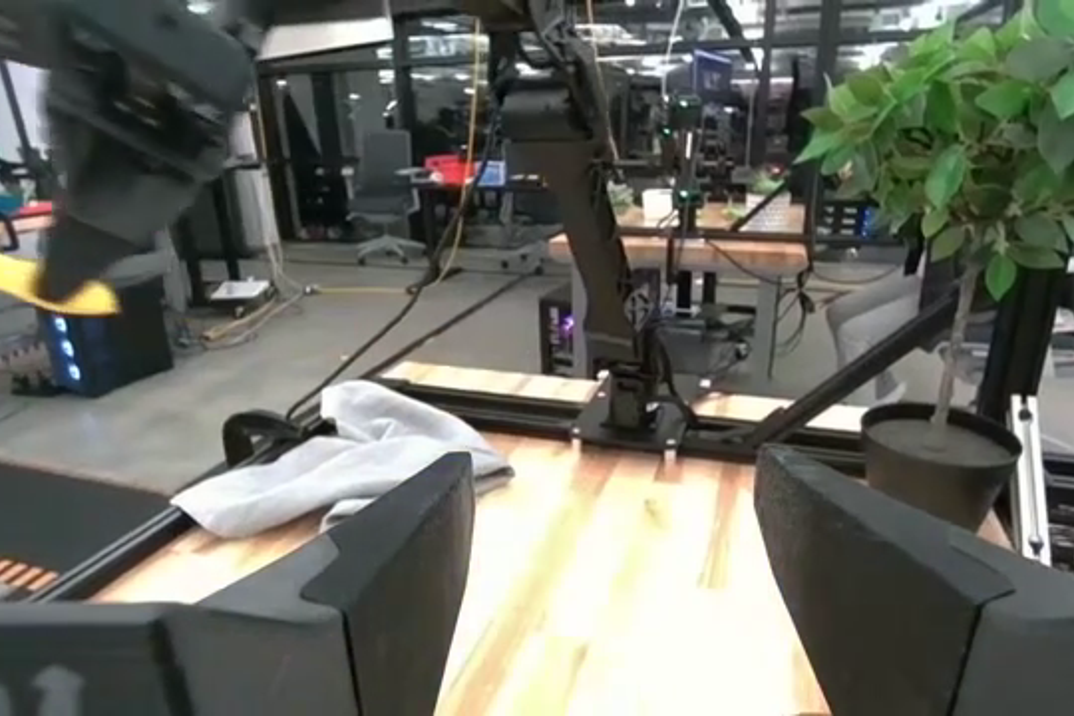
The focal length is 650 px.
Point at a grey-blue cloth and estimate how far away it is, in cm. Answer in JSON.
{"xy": [339, 470], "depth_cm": 63.4}
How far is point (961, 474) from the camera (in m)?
0.507
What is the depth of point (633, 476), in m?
0.688
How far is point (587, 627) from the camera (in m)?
0.485
